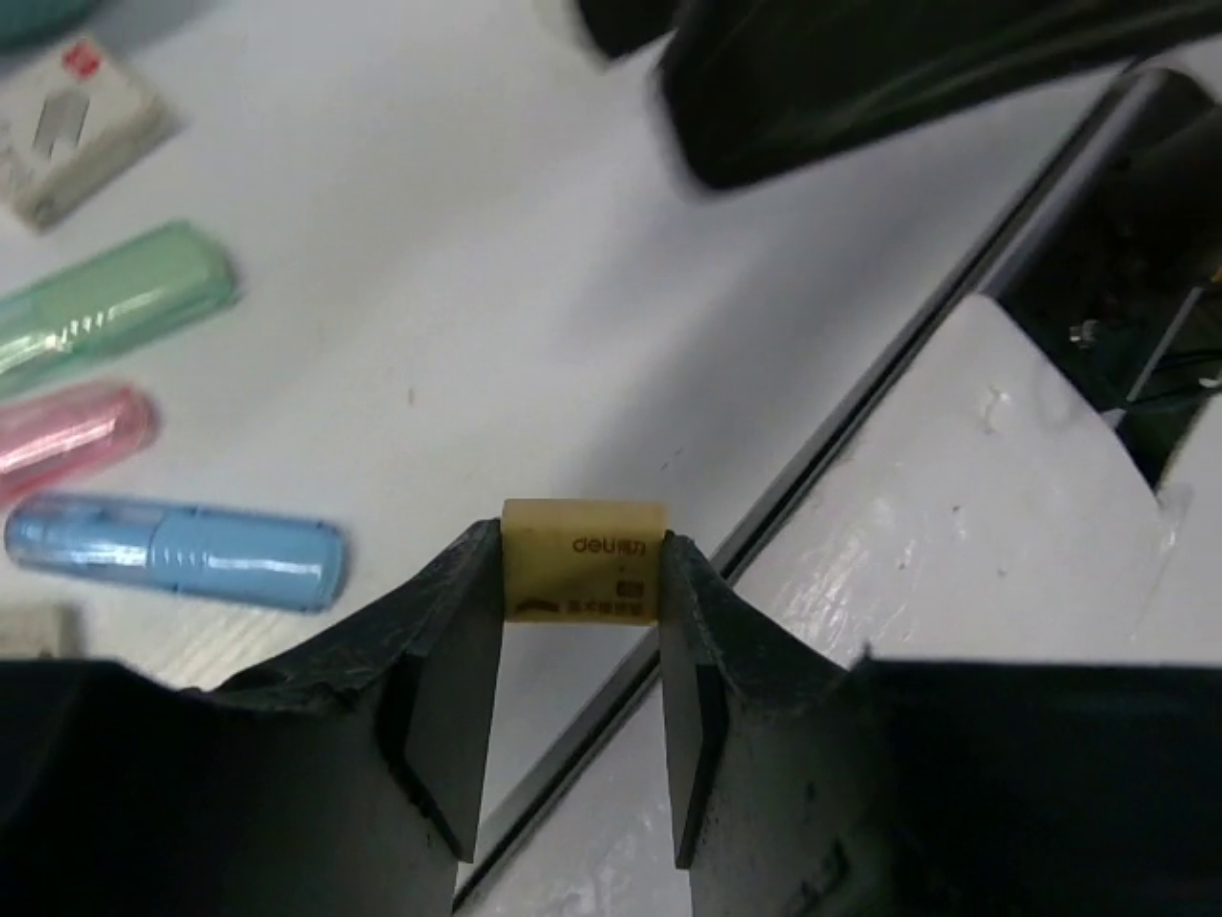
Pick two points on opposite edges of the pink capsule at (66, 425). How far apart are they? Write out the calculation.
True span: about 2.4 cm
Edges: (55, 391), (82, 473)
Apparent span = sqrt((82 - 55)^2 + (473 - 391)^2) = 86 px
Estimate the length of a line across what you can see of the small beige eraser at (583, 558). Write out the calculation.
True span: about 2.4 cm
Edges: (582, 621), (584, 500)
Apparent span = sqrt((584 - 582)^2 + (621 - 500)^2) = 121 px
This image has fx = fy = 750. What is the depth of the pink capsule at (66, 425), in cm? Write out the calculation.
Depth = focal length * true span / apparent span = 750 * 2.4 / 86 = 20.9 cm
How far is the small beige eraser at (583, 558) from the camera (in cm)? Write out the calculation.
Depth = focal length * true span / apparent span = 750 * 2.4 / 121 = 14.9 cm
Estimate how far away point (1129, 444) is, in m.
0.334
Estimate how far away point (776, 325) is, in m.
0.290
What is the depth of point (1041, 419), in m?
0.313
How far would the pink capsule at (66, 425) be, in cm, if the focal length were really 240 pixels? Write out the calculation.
Depth = focal length * true span / apparent span = 240 * 2.4 / 86 = 6.7 cm
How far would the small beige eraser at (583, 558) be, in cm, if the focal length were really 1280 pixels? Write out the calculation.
Depth = focal length * true span / apparent span = 1280 * 2.4 / 121 = 25.4 cm
